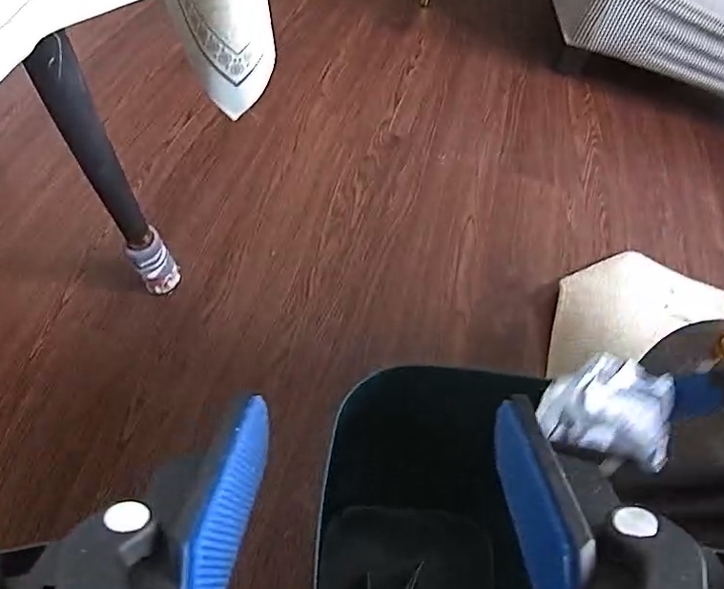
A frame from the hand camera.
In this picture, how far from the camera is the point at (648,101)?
About 114.1cm.
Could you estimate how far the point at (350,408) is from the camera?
About 36.4cm.
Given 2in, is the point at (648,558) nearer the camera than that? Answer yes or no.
No.
